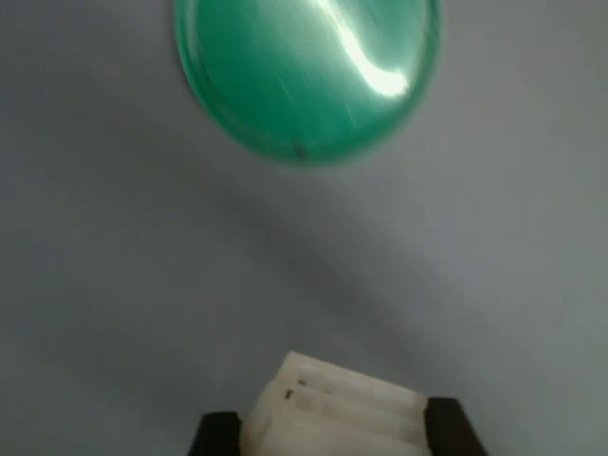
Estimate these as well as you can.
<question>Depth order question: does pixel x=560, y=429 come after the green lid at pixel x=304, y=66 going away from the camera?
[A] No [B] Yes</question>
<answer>[B]</answer>
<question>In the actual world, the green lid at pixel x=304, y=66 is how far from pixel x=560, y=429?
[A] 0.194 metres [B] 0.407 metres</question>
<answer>[A]</answer>
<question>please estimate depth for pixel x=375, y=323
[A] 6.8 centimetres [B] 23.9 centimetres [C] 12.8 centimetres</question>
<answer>[B]</answer>
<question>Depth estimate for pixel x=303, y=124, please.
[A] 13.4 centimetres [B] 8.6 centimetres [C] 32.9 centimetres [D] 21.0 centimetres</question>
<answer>[D]</answer>
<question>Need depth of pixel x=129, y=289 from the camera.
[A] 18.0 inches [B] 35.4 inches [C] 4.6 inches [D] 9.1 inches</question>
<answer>[D]</answer>
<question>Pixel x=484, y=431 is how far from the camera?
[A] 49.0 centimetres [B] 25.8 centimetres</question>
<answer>[B]</answer>
